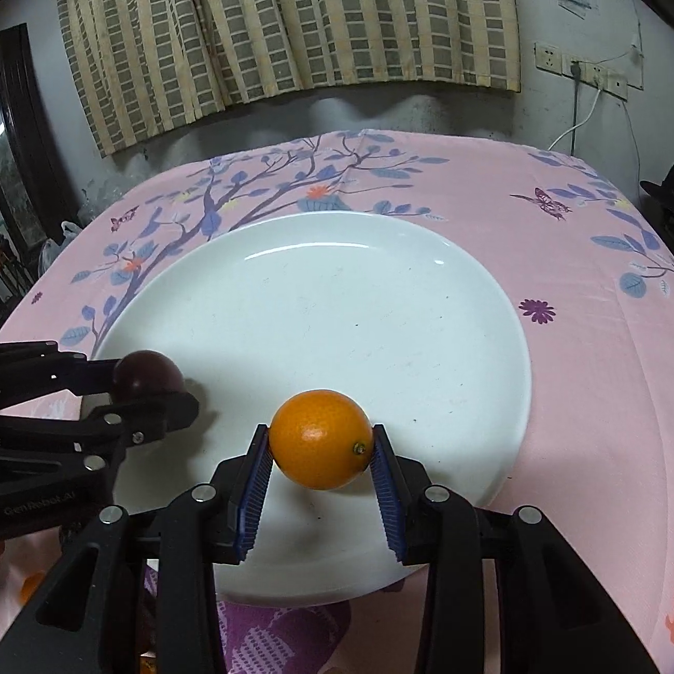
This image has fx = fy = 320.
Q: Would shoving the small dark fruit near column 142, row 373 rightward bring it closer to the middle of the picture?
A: Yes.
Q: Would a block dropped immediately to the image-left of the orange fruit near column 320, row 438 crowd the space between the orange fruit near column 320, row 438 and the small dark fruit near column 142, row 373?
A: Yes.
